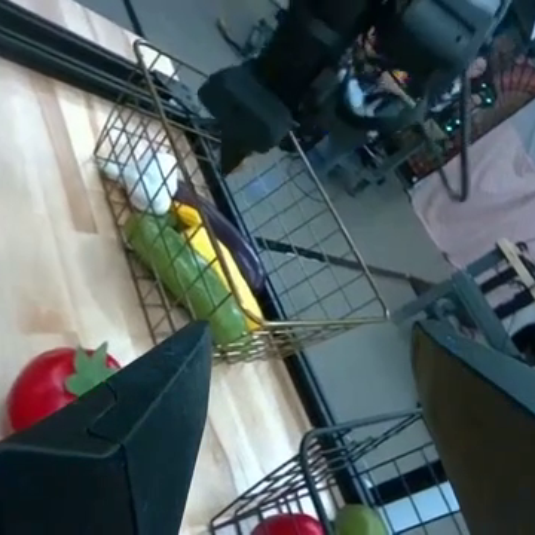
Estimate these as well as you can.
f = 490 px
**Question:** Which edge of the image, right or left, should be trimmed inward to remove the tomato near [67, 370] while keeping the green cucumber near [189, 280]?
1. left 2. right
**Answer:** 1

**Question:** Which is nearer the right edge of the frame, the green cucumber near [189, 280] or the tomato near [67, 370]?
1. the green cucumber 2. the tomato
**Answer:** 1

